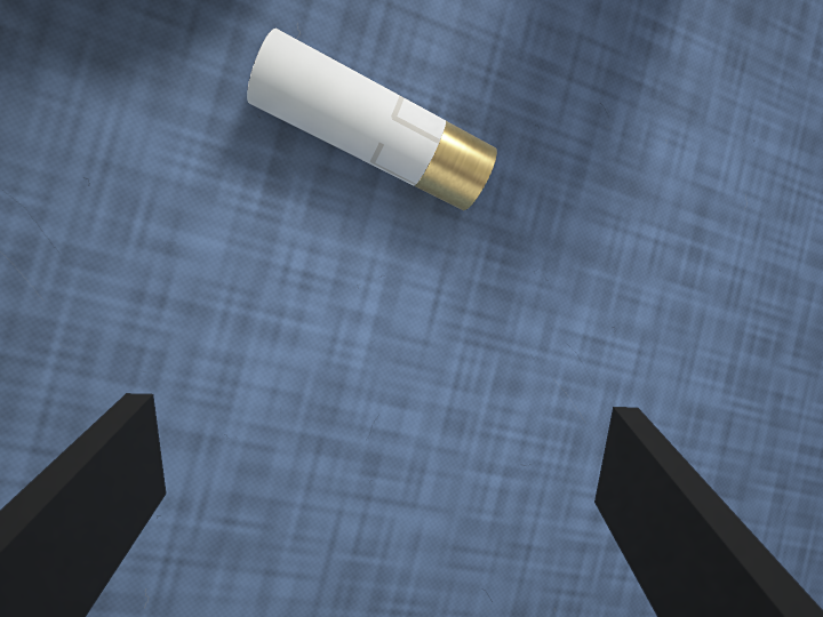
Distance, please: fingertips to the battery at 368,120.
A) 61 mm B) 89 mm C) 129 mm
B
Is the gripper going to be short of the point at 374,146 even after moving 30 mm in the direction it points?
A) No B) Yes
B
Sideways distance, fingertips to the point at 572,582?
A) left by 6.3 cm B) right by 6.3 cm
B
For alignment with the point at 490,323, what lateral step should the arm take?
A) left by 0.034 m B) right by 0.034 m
B
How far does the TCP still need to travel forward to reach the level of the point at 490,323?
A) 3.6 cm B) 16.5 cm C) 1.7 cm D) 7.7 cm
D
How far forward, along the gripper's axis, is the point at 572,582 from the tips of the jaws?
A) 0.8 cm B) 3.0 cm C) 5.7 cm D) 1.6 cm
C
